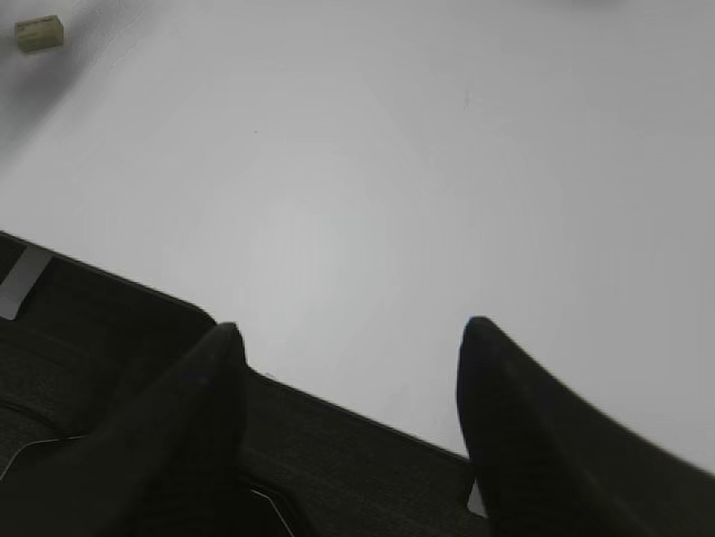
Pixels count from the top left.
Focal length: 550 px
Q: You're trying to reach the yellow eraser at (38, 34). Move left or right?
A: left
Q: What advance is still needed to bring the fingertips level with the yellow eraser at (38, 34) in mm?
A: 348
Q: Up or down from the gripper's aim in the wrist cam: how far to the yellow eraser at (38, 34) in mm? Count up as positive.
A: 48
